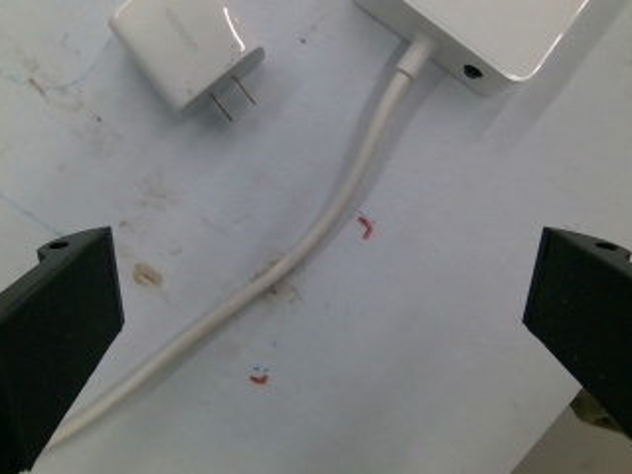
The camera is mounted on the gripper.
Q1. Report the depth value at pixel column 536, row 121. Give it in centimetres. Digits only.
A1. 21.3

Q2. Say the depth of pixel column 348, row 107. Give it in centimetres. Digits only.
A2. 20.7

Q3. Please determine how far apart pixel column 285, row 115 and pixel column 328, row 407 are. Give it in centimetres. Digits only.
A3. 15.3

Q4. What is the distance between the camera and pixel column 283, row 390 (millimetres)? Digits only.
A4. 227

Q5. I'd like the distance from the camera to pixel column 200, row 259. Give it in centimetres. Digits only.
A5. 21.3

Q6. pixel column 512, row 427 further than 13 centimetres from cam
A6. Yes

